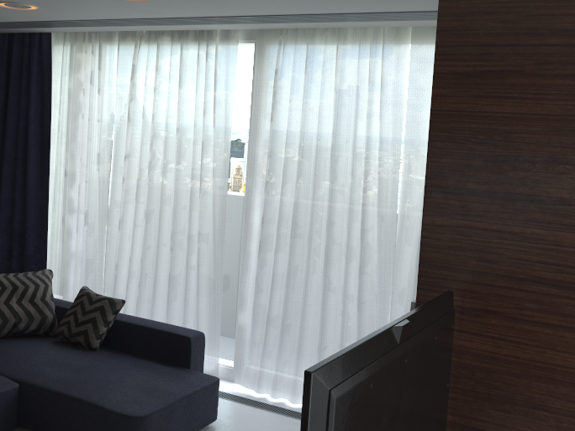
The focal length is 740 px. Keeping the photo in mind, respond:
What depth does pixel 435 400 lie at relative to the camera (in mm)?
2604

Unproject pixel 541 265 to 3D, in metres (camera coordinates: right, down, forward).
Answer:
(0.92, 0.18, 2.75)

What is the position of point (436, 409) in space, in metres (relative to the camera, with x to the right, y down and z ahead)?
(0.51, 0.66, 2.63)

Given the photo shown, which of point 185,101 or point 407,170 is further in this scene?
point 185,101

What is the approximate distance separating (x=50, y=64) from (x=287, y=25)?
7.50 feet

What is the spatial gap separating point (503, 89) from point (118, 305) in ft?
10.4

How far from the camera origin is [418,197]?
472cm

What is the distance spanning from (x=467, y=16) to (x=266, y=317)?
9.64 ft

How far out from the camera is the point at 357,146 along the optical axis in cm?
483

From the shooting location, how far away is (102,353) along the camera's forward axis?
192 inches

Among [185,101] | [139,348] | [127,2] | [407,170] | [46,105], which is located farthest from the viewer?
[46,105]

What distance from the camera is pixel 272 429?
4.71 m

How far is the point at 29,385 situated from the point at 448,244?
268cm

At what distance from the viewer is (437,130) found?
2.89 metres

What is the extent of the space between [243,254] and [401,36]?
1.85 m

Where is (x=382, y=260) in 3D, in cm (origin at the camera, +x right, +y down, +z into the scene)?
(61, 29, 481)

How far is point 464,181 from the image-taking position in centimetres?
286

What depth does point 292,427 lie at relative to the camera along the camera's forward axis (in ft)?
15.7

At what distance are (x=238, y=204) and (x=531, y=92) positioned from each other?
303 cm

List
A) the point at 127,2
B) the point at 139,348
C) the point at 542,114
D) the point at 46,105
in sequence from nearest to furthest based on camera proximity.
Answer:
the point at 542,114, the point at 127,2, the point at 139,348, the point at 46,105

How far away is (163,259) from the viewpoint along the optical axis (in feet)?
18.6

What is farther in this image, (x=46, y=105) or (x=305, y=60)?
(x=46, y=105)

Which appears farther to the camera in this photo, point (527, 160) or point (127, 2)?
point (127, 2)
